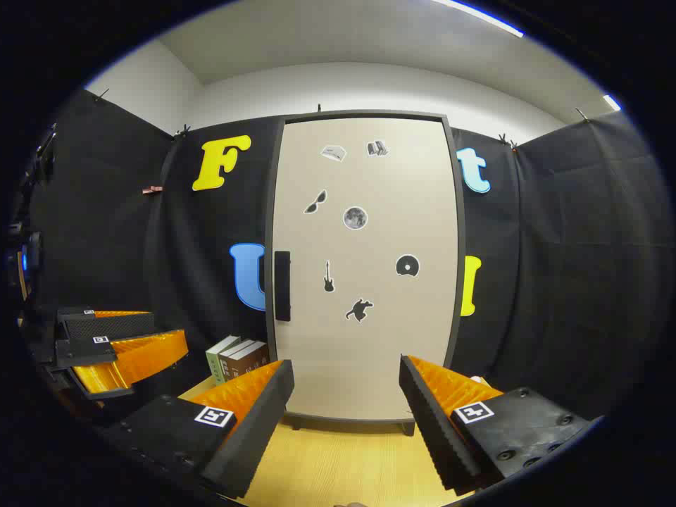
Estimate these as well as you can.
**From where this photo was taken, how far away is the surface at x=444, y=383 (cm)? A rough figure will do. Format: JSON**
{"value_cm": 9}

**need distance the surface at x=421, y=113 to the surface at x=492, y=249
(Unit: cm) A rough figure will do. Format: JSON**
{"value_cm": 79}

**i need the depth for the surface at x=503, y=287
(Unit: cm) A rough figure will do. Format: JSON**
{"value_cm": 83}

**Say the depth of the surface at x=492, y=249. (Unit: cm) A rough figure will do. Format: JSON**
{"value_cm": 87}

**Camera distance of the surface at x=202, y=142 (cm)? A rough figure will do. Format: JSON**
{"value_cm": 86}

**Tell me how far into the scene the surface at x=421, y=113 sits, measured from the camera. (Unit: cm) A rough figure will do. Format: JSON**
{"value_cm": 39}

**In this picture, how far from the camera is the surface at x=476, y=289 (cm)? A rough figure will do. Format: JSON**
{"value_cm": 88}

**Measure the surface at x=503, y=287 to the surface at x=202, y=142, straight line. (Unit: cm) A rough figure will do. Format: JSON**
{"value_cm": 165}

